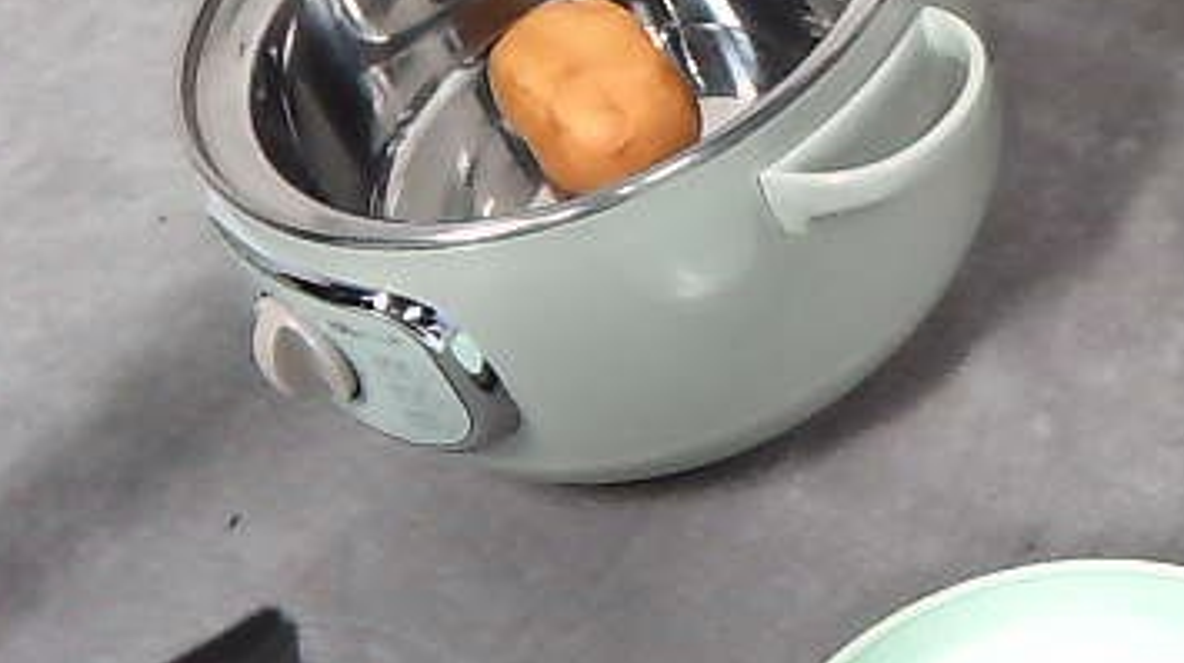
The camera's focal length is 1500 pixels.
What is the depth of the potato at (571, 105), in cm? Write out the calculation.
Real size ≈ 5.3 cm
Edges: (525, 139), (655, 45)
Apparent size = √((655 - 525)² + (139 - 45)²) = 160 px
Distance = focal length × real size / apparent size = 1500 × 5.3 / 160 = 49.7 cm
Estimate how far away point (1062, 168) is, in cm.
52.9
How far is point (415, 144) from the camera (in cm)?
52.4
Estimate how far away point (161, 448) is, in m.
0.560
